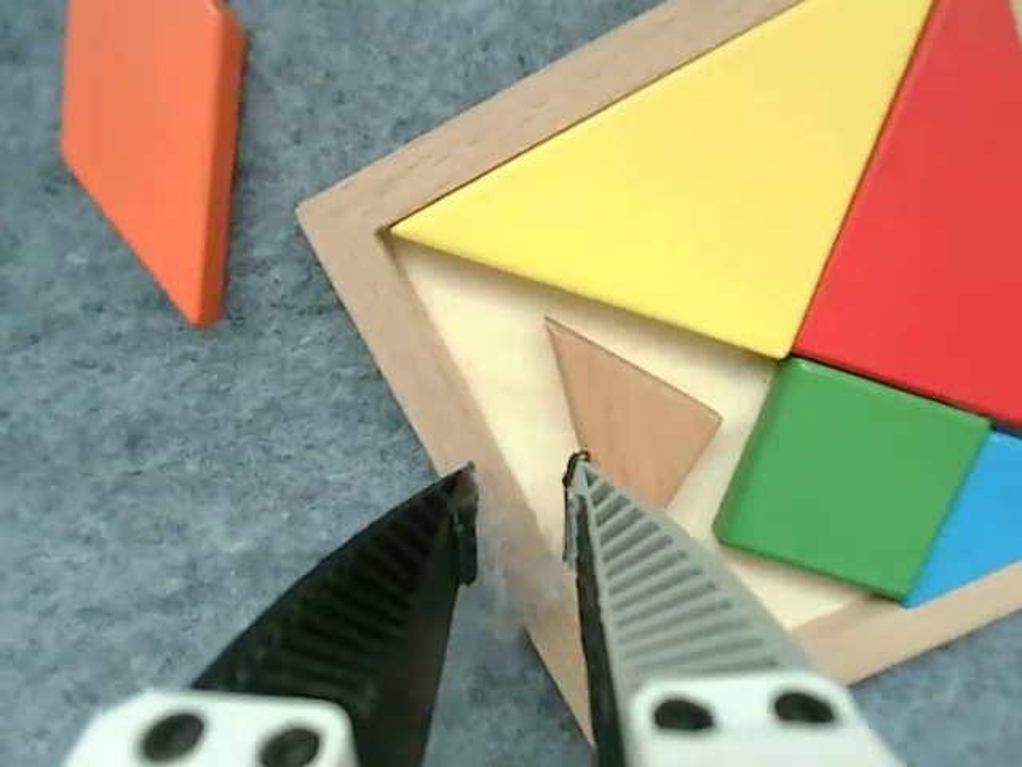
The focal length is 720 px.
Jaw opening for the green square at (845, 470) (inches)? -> 1.4 inches
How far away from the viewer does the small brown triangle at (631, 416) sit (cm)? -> 12.6 centimetres
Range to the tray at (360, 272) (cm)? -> 11.9 centimetres
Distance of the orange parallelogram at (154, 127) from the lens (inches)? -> 4.5 inches
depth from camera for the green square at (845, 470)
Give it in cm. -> 12.4 centimetres
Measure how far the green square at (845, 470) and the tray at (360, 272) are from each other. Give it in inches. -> 3.5 inches
